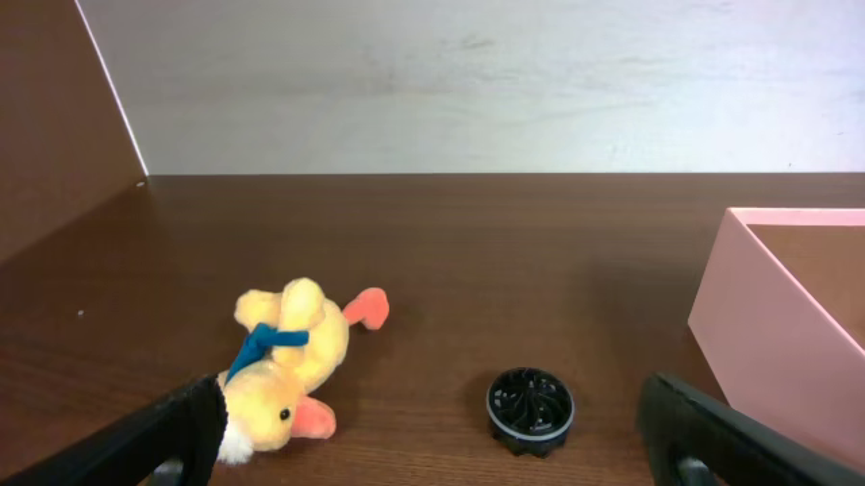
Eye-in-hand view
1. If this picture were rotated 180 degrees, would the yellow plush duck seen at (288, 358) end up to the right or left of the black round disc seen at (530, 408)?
right
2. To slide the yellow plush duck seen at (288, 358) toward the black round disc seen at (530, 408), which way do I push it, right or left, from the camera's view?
right
